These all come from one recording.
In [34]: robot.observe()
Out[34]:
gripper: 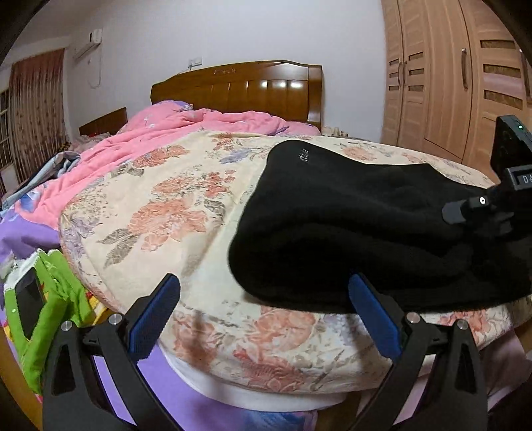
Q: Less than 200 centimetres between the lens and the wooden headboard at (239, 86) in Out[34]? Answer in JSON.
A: {"value": true}
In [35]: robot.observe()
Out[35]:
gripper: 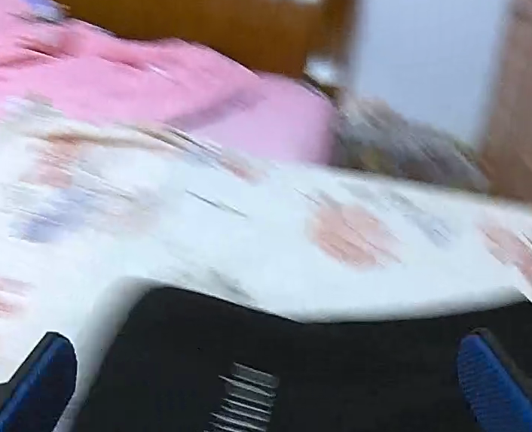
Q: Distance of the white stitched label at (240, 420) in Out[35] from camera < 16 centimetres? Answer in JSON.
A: {"value": false}
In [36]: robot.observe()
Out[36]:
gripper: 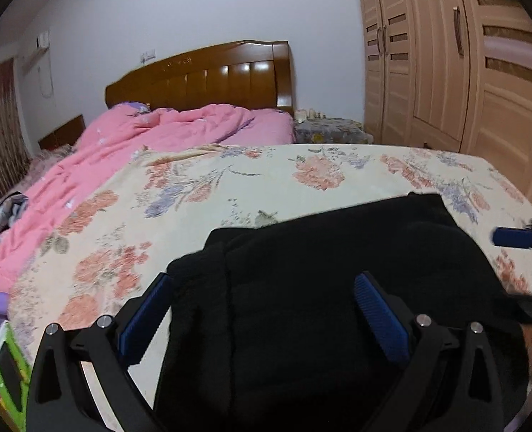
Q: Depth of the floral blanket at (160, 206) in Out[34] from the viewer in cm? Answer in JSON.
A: {"value_cm": 23.4}
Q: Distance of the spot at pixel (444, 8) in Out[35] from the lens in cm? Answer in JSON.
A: {"value_cm": 161.4}
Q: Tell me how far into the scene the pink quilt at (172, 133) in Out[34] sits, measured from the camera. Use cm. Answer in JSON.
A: {"value_cm": 91.8}
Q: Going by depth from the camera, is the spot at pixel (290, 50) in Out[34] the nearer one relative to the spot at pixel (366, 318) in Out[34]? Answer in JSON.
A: {"value": false}
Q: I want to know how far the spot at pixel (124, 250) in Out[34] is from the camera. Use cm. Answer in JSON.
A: {"value_cm": 16.3}
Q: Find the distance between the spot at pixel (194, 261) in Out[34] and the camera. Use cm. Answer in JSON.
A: {"value_cm": 16.5}
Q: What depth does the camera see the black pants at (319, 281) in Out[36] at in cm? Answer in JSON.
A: {"value_cm": 13.6}
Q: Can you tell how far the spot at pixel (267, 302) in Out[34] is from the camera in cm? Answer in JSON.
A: {"value_cm": 13.8}
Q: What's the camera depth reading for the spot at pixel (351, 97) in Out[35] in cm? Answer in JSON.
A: {"value_cm": 179.9}
